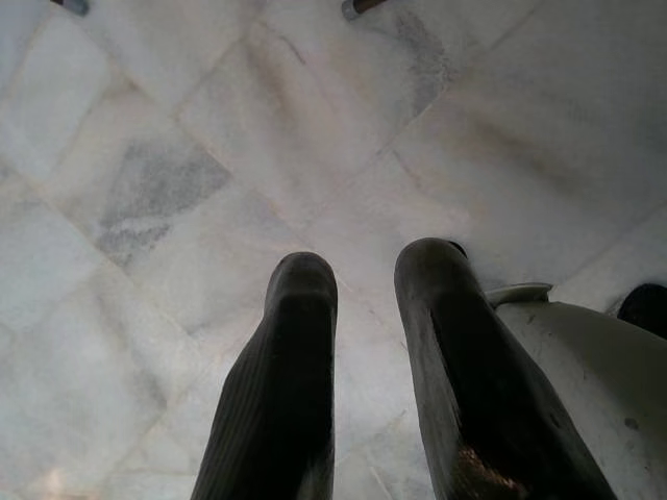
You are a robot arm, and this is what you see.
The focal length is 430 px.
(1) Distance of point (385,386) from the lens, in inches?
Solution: 26 inches
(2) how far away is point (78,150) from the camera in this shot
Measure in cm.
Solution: 71 centimeters
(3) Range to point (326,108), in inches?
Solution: 25 inches
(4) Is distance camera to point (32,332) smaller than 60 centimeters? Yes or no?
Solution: no
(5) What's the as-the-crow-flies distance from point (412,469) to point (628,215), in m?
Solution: 0.50 meters
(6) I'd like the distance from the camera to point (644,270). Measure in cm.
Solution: 60 centimeters
